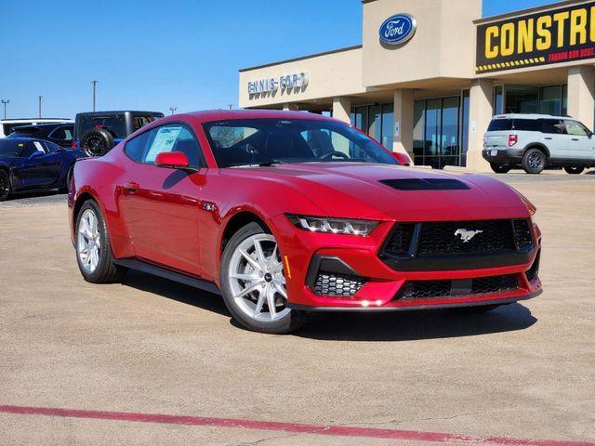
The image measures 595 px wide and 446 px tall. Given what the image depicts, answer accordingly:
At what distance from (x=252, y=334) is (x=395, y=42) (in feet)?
114

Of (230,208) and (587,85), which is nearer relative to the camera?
(230,208)

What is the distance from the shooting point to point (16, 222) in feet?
48.9

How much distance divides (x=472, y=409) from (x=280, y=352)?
149 centimetres

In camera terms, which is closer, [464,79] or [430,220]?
[430,220]

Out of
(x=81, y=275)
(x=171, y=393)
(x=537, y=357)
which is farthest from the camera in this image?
(x=81, y=275)

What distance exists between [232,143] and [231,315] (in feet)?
4.19

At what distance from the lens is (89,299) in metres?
7.27

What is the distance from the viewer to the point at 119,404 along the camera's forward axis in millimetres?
4242

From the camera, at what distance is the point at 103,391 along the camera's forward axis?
176 inches

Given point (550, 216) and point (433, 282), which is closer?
point (433, 282)

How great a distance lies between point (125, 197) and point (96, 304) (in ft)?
3.05

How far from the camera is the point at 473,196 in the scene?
5781mm

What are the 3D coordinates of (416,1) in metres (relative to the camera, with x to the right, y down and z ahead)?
(4.91, -9.11, 38.41)

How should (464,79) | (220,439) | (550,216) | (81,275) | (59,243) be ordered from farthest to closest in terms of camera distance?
(464,79)
(550,216)
(59,243)
(81,275)
(220,439)

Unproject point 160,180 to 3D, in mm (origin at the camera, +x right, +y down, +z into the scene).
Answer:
(-1026, -317, 7000)

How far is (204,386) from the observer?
4574 millimetres

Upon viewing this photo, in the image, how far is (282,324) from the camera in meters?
5.77

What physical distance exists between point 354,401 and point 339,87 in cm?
4326

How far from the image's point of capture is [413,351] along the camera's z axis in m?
5.39

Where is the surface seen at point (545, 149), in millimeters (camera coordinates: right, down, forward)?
(7563, -2256, 28547)

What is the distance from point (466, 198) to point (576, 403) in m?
1.79

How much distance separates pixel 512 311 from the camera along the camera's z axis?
22.2 ft
